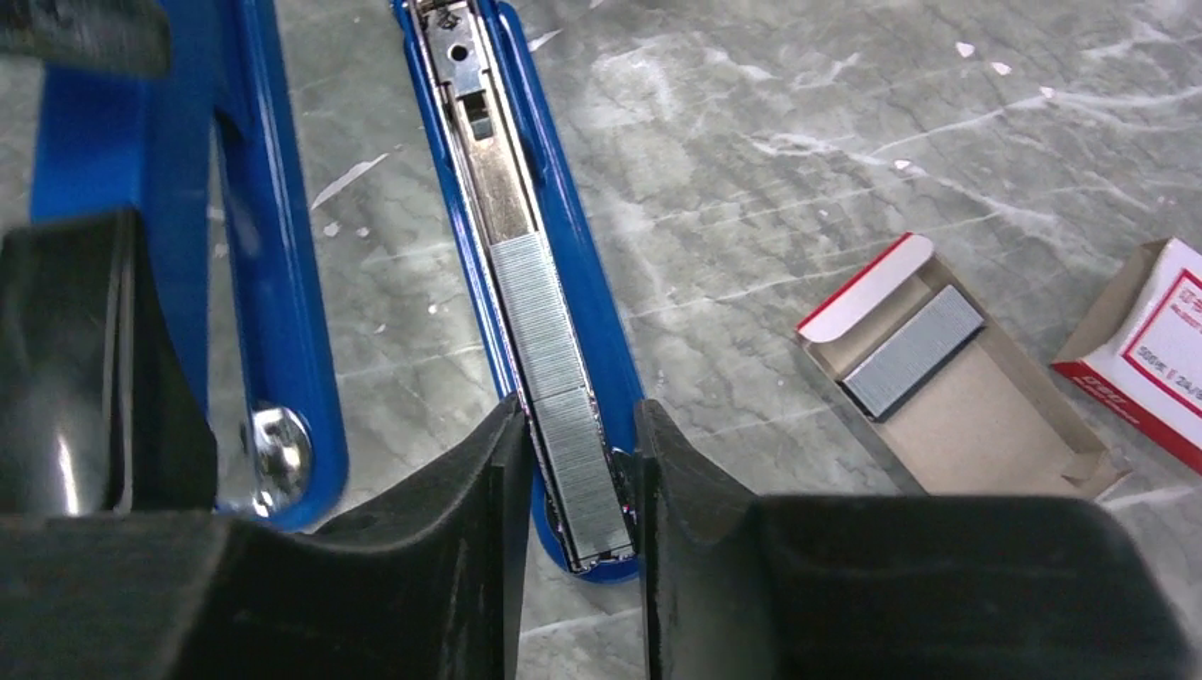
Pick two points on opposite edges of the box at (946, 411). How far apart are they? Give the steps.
Actual size ~ 4.1 cm
Endpoints: (896, 457), (1018, 347)
Apparent size = sqrt((1018 - 896)**2 + (457 - 347)**2) = 164 px
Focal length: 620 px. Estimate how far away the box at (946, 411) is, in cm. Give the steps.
Distance from the camera = focal length * actual size / apparent size = 620 * 4.1 / 164 = 15.5 cm
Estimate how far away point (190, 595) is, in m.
0.031
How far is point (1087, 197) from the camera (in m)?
0.159
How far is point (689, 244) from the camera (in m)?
0.163
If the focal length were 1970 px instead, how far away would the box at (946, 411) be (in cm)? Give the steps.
Distance from the camera = focal length * actual size / apparent size = 1970 * 4.1 / 164 = 49.2 cm
